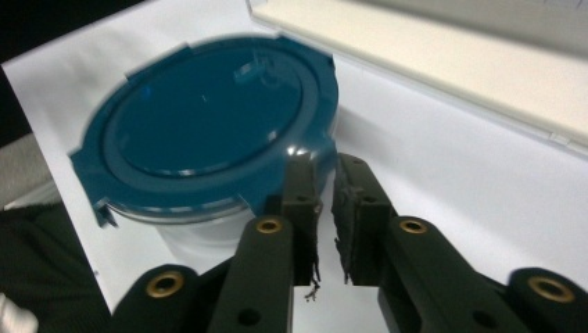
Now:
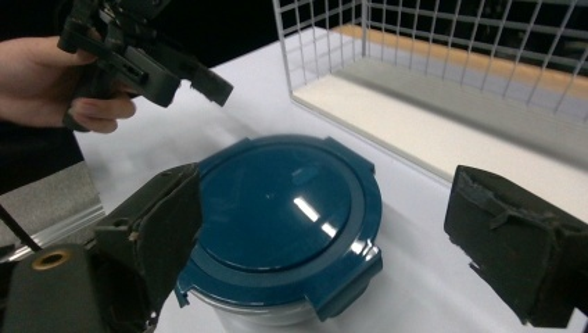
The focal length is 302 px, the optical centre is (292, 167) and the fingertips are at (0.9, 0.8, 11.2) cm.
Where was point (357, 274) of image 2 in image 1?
[304, 168]
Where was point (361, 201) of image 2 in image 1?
[314, 95]
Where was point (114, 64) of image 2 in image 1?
out of view
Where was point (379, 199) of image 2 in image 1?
[335, 91]
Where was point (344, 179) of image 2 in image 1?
[296, 74]
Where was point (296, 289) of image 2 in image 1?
[229, 190]
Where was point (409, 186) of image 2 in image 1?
[381, 95]
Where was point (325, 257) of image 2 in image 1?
[267, 154]
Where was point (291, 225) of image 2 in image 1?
[229, 126]
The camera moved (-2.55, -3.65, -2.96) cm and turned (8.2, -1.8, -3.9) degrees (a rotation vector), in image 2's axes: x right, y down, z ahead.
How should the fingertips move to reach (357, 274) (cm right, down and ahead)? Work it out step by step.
Same point in image 1: (304, 168)
Lens distortion: small
Without the rotation = (304, 168) rotated by (-8.2, 1.8, 3.9) degrees = (312, 213)
Shift in y = 213 - 274 = -61 px
Pixels from centre = 213 - 167 = 46 px
Depth = (focal length * move down - pixels from centre * move ahead) / shift = (302 * (-3.65) - 46 * (-2.96)) / (-61) = (-1102.3 - (-136.16)) / (-61) = -966.14 / (-61) = 15.8 cm
Right of the camera = (x - centre x) * depth / focal length = (357 - 292) * 15.8 / 302 = 3.4 cm
Down from the camera = (y - centre y) * depth / focal length = (274 - 167) * 15.8 / 302 = 5.6 cm
From the fingertips = (right, down, depth) - fingertips = (3.4, 5.6, 15.8) - (0.9, 0.8, 11.2) = (2.5, 4.8, 4.6) cm
If I closed now, would that point be between the fingertips? no
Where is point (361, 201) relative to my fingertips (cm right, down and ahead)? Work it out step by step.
Same point in image 1: (314, 95)
Lens distortion: small
Without the rotation = (314, 95) rotated by (-8.2, 1.8, 3.9) degrees = (326, 141)
Shift in y = 141 - 201 = -60 px
Pixels from centre = 141 - 167 = -26 px
Depth = (focal length * move down - pixels from centre * move ahead) / shift = (302 * (-3.65) - (-26) * (-2.96)) / (-60) = (-1102.3 - 76.96) / (-60) = -1179.26 / (-60) = 19.7 cm
Right of the camera = (x - centre x) * depth / focal length = (361 - 292) * 19.7 / 302 = 4.5 cm
Down from the camera = (y - centre y) * depth / focal length = (201 - 167) * 19.7 / 302 = 2.2 cm
From the fingertips = (right, down, depth) - fingertips = (4.5, 2.2, 19.7) - (0.9, 0.8, 11.2) = (3.6, 1.4, 8.5) cm
If I closed now, would that point be between the fingertips? no
